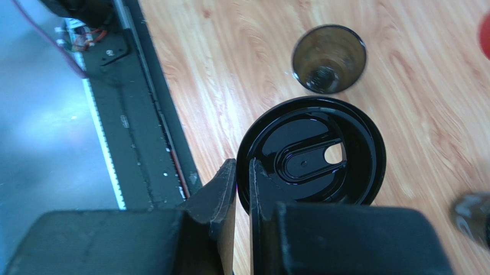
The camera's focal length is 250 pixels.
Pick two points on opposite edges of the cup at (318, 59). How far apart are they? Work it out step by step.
Actual size ≈ 8.8 cm
Edge pixels: (291, 59), (366, 59)
Size in the image = 366 − 291 = 75 px
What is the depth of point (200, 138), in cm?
43.3
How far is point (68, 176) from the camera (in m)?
0.484
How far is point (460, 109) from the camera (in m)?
0.346
